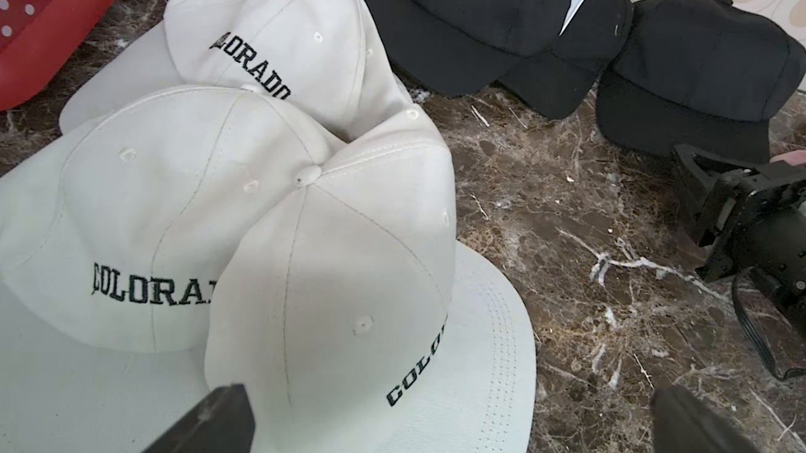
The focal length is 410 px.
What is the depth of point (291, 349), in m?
0.17
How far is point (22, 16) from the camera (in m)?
0.26
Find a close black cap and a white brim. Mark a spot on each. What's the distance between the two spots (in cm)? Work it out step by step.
Close black cap: pixel (709, 68), depth ≈ 43.5 cm
White brim: pixel (56, 406), depth ≈ 20.4 cm
Difference in the image plane ≈ 51.4 cm
Depth difference = 43.5 − 20.4 = 23.1 cm
Straight-line distance = √(difference in the image plane² + depth difference²) = √(51.4² + 23.1²) = 56.4 cm
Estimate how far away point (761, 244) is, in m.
0.29
